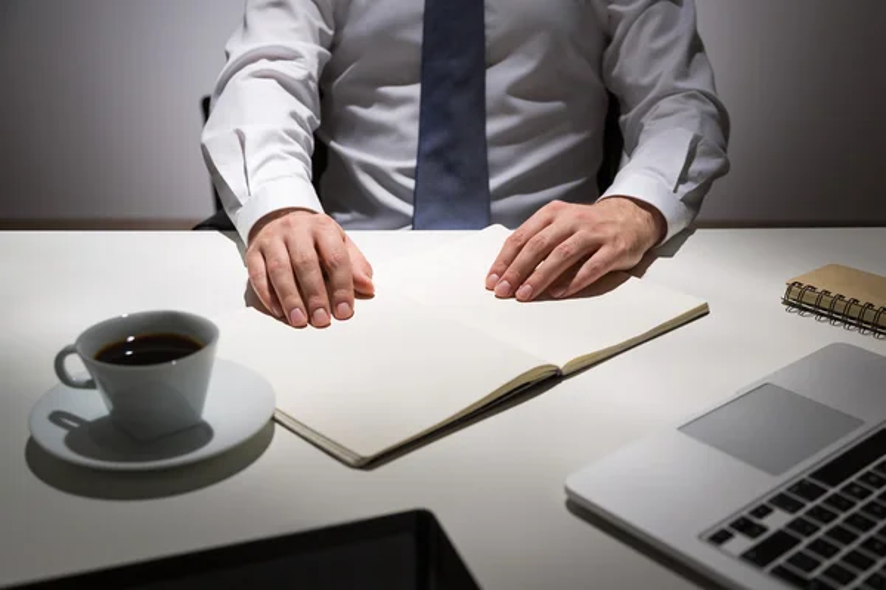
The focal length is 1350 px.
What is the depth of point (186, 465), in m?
0.821
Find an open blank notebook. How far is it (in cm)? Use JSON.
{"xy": [437, 345], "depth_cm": 95.5}
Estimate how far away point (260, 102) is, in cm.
128.6
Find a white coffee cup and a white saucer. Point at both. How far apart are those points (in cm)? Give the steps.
White coffee cup: at (146, 382), depth ~ 80.2 cm
White saucer: at (115, 450), depth ~ 81.8 cm
Gap in the image plane ~ 4.8 cm
Depth gap = 81.8 - 80.2 = 1.6 cm
Straight-line distance = sqrt(gap in the image plane**2 + depth gap**2) = sqrt(4.8**2 + 1.6**2) = 5.1 cm
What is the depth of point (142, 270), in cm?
111.6
